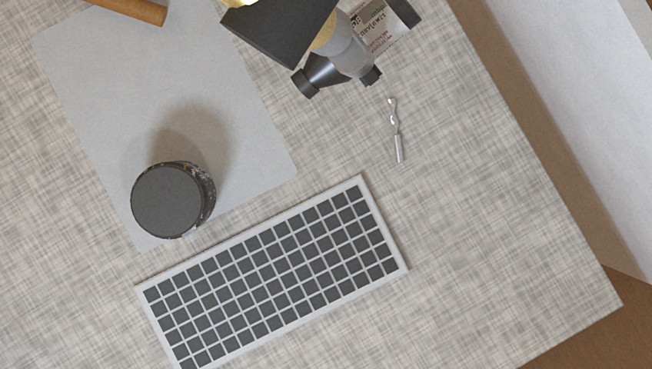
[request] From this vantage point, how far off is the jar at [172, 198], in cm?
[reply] around 112.6 cm
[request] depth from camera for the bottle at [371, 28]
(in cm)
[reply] around 101.1 cm
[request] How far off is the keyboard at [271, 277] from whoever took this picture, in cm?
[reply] around 124.1 cm
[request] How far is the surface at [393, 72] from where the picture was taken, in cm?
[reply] around 125.0 cm
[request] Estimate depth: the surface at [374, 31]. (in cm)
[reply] around 101.1 cm
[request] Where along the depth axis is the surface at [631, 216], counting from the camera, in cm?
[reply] around 122.1 cm
